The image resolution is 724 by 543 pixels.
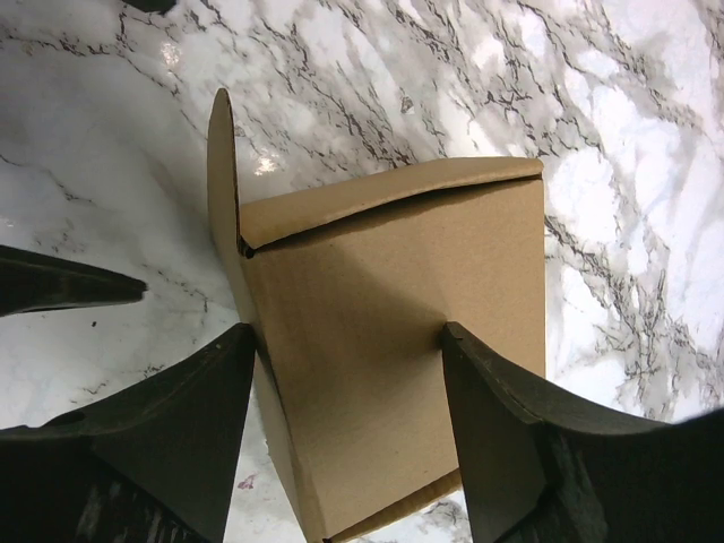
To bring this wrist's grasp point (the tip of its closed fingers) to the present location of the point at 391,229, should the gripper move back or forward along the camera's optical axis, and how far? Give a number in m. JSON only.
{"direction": "back", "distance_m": 0.020}

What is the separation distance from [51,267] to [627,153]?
26.9cm

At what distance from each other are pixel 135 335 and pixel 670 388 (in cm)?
35.8

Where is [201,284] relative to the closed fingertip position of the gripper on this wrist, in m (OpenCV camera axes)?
(-0.057, -0.015, 0.024)

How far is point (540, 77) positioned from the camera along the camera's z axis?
20.8 cm

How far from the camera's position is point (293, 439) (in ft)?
0.443

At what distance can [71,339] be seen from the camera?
0.524 ft

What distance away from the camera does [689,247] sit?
0.950 feet

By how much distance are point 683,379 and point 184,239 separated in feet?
1.188

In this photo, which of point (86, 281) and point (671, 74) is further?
point (671, 74)

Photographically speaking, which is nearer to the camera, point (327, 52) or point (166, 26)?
point (166, 26)

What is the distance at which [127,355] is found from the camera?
0.169 meters

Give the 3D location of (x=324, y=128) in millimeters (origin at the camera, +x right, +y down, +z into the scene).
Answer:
(-16, -57, 175)

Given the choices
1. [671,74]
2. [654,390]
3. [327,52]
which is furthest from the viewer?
[654,390]

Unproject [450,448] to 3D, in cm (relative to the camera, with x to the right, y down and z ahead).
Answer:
(3.2, 6.4, 16.3)

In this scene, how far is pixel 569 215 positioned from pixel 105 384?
23.3 centimetres

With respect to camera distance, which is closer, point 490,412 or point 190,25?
point 490,412

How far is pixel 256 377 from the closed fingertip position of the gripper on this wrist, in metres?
0.046

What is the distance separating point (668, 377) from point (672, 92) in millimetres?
200

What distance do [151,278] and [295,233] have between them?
7.5 cm

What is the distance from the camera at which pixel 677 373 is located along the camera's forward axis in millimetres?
325

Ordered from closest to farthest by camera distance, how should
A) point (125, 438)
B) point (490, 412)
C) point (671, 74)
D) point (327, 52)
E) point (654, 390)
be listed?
point (125, 438) → point (490, 412) → point (327, 52) → point (671, 74) → point (654, 390)

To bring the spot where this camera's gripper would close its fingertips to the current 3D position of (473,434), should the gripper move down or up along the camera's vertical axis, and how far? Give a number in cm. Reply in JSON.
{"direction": "down", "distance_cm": 1.9}

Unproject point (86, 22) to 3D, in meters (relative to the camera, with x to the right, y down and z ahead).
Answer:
(-0.087, -0.079, 0.137)

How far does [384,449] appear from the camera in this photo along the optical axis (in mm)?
150

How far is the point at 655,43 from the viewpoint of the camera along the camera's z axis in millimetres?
231

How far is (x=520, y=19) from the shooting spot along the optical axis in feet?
0.643
